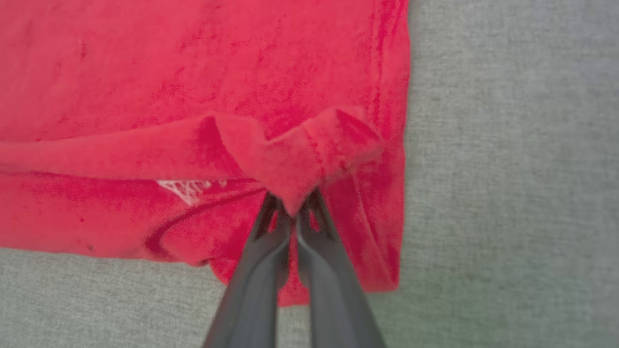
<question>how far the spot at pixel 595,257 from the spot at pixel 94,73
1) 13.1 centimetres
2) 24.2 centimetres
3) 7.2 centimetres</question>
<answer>2) 24.2 centimetres</answer>
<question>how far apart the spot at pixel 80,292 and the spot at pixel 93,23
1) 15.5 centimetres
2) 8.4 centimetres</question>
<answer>1) 15.5 centimetres</answer>
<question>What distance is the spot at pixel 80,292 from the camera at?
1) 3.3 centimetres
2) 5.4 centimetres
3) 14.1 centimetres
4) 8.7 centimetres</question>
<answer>3) 14.1 centimetres</answer>
